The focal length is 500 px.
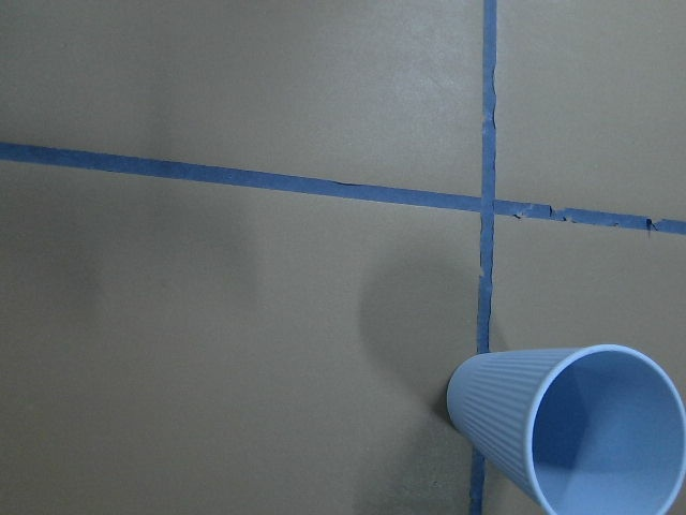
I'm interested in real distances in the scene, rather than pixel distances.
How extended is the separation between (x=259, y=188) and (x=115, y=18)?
13.0 centimetres

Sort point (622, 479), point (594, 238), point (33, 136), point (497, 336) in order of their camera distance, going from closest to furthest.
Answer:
point (622, 479), point (33, 136), point (497, 336), point (594, 238)

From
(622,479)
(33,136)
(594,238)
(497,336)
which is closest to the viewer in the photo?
(622,479)

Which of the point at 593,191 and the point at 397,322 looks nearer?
the point at 397,322

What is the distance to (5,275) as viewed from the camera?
269mm

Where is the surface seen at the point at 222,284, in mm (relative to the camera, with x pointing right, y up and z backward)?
(-71, -14, -292)

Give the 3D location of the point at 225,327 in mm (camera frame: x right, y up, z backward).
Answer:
(-69, -39, -290)

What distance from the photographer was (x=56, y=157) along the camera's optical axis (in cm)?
27.9

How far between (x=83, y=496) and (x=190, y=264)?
13.6 centimetres

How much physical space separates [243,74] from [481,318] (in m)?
0.215

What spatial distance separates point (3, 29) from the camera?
0.279 m

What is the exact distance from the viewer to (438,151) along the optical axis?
32.8 centimetres

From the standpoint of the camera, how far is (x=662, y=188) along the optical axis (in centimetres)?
36.2

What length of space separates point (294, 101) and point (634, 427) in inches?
10.30

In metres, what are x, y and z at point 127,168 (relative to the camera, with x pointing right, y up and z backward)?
(-0.124, 0.053, -0.286)

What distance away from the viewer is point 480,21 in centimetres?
34.3

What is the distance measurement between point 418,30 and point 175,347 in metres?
0.254

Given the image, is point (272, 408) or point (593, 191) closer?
point (272, 408)

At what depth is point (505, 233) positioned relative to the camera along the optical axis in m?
0.333

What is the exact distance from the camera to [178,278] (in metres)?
0.287

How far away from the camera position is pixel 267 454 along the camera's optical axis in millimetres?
289

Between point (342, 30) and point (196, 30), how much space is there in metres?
0.091
